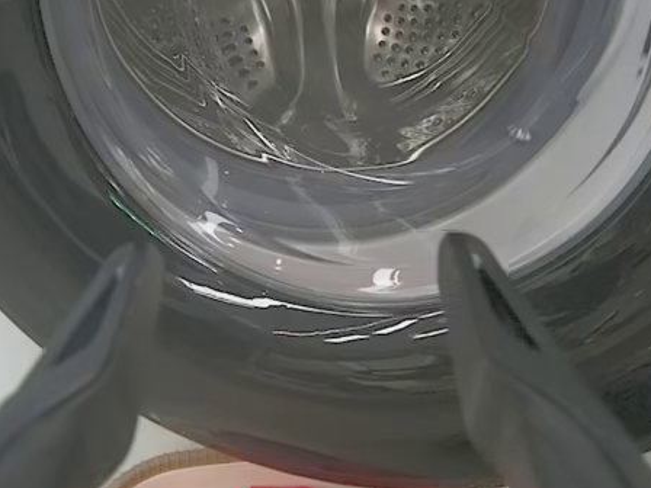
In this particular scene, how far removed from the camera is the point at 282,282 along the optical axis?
0.41 meters

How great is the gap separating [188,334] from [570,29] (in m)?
0.27

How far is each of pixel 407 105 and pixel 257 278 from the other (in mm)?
133

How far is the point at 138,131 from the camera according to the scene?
38.9 cm

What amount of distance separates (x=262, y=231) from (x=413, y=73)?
0.417 ft

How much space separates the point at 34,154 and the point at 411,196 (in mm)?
216

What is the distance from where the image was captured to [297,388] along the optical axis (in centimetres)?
40.2

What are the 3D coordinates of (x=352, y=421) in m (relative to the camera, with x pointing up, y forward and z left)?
(-0.093, 0.397, -0.014)

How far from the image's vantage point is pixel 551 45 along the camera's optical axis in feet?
1.26

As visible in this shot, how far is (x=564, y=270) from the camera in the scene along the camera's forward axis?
0.39 metres

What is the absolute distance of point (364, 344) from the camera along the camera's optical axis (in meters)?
0.41

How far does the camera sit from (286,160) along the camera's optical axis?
1.394ft

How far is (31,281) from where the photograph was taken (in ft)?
1.25

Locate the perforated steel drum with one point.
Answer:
(397, 21)

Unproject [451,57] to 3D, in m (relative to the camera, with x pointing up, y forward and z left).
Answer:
(0.106, 0.396, -0.072)
